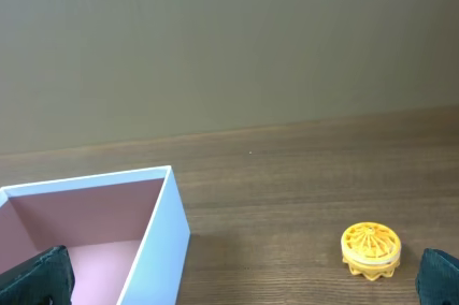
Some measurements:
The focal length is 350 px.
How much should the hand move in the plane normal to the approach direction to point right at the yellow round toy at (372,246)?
10.9 centimeters to the right, 14.6 centimeters down
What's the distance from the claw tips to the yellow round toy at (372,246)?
24.9 centimeters
